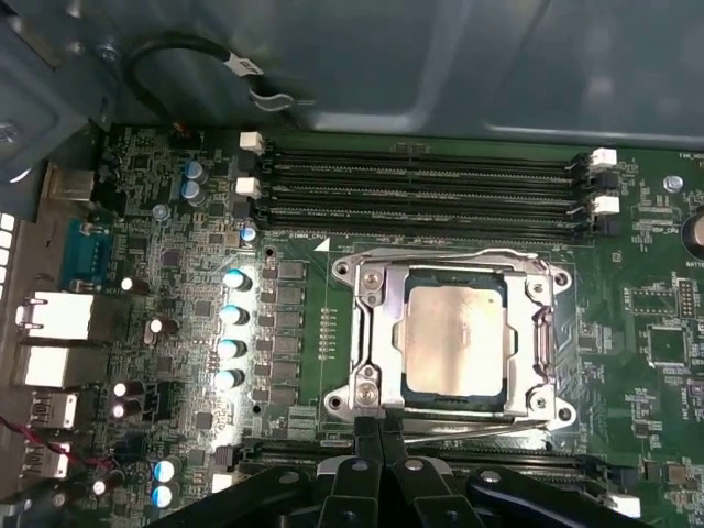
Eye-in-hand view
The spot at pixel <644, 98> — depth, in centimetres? 16.5
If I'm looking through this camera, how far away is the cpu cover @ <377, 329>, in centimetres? 17.8
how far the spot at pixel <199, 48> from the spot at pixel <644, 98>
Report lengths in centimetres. 16.4
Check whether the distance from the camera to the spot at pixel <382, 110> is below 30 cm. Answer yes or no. Yes
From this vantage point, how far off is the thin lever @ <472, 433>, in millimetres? 175
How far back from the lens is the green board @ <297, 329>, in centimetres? 18.3
